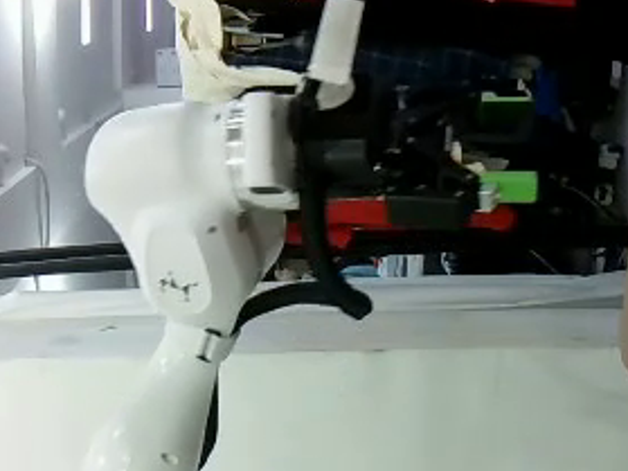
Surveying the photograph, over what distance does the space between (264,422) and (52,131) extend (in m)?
2.73

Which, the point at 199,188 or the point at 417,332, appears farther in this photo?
the point at 417,332

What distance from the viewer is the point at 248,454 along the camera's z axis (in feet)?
5.99

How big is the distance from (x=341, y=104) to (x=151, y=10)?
17.670 ft

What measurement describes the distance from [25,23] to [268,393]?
8.728 ft

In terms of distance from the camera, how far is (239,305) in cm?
64.8

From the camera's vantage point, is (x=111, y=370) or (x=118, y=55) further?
(x=118, y=55)

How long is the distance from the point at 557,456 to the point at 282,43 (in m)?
1.16

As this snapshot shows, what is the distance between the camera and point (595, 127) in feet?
10.01

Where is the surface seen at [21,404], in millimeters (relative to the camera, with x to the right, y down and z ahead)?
(-679, 369, 1780)

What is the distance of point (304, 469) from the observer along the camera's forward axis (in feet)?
6.04

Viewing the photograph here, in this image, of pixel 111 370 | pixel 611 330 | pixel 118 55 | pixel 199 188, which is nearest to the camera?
pixel 199 188

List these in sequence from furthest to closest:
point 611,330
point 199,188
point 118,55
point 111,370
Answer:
point 118,55, point 611,330, point 111,370, point 199,188

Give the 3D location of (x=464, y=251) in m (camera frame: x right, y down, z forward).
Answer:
(0.425, 0.040, 2.299)

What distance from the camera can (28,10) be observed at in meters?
3.74

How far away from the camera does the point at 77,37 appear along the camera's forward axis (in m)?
4.55

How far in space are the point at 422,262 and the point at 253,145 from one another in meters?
1.91

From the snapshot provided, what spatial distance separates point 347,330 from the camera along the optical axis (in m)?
1.90

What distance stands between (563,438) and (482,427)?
213mm

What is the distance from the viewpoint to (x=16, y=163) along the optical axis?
11.721 ft

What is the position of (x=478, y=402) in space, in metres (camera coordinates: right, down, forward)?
(0.376, 0.378, 1.827)

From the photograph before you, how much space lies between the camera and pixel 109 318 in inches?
80.59
